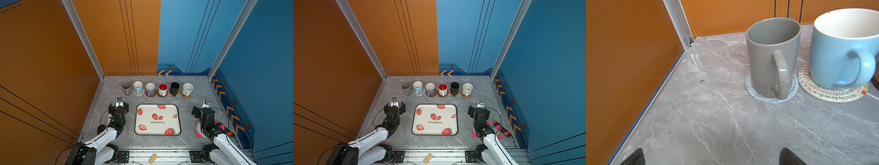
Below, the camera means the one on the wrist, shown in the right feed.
Operator check: the grey woven coaster located at [759, 95] left or right of TCP? Reply in plain English.
To center on the grey woven coaster located at [759, 95], the arm must translate right.
How far to go forward till I'm level with the grey woven coaster located at [759, 95]? Reply in plain English.
The axial distance from the jaws to the grey woven coaster located at [759, 95] is 175 mm.
